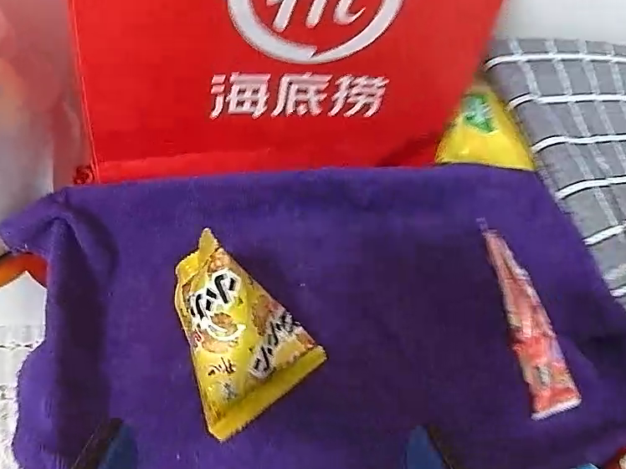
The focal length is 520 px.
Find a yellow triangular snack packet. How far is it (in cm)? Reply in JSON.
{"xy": [240, 335], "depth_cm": 22.3}
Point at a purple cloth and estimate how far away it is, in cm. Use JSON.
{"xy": [366, 302], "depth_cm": 29.0}
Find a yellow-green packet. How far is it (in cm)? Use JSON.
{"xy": [483, 126], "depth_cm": 33.9}
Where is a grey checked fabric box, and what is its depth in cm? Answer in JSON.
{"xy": [617, 151], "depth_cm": 35.8}
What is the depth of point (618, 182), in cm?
34.4
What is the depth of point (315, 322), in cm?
27.9
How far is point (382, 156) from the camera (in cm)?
30.9
